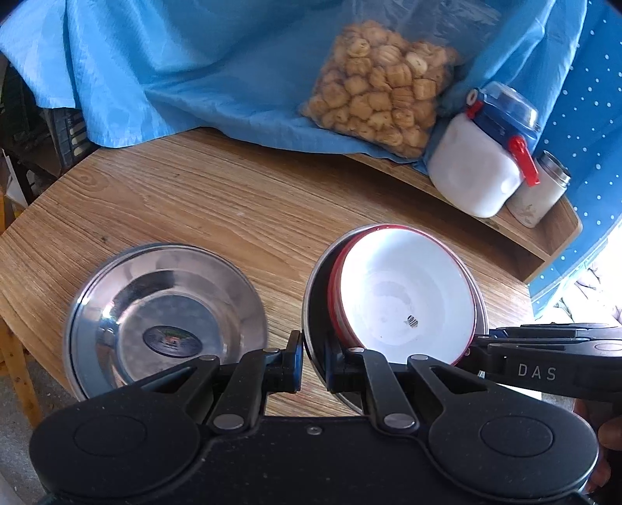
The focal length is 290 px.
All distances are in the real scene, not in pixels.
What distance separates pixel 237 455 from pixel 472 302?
15.2cm

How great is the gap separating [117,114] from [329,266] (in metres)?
0.392

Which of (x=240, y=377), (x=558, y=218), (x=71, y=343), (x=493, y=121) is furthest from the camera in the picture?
(x=558, y=218)

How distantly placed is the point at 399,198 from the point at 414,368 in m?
0.360

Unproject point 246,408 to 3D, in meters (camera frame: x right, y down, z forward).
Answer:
(-0.016, 0.034, 0.064)

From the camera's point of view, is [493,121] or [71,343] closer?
[71,343]

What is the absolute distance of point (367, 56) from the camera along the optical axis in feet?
0.834

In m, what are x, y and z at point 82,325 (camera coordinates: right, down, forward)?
(-0.176, 0.043, 0.166)

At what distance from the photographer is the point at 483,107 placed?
0.231 meters

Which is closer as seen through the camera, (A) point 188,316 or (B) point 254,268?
(A) point 188,316

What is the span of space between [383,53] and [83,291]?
0.371 meters

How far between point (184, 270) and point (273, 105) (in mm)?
258

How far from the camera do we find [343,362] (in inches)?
4.24

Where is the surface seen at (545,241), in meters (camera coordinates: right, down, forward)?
(0.351, -0.040, 0.337)

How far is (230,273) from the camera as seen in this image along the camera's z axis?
0.228 meters

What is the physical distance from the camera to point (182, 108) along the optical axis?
34.9cm

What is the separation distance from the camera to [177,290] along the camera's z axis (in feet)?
0.732

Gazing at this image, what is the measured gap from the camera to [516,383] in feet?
0.355

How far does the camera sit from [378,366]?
91 mm

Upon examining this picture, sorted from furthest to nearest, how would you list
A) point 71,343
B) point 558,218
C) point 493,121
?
point 558,218
point 493,121
point 71,343

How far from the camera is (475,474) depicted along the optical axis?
3.8 cm

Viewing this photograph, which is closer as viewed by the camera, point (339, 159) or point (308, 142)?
point (308, 142)

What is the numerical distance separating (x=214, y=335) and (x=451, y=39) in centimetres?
39.9
